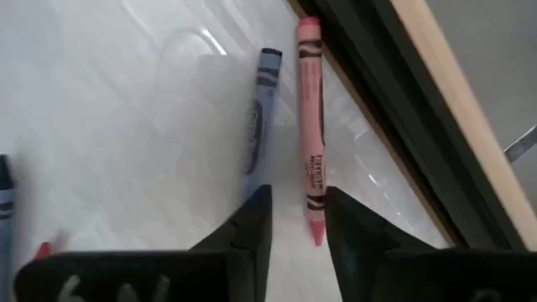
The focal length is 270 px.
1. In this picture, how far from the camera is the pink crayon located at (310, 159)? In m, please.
0.102
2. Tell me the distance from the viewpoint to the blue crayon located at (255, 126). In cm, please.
9.7
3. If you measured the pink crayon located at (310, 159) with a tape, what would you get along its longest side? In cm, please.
8.6
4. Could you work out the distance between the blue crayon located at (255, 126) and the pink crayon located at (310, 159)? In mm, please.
24
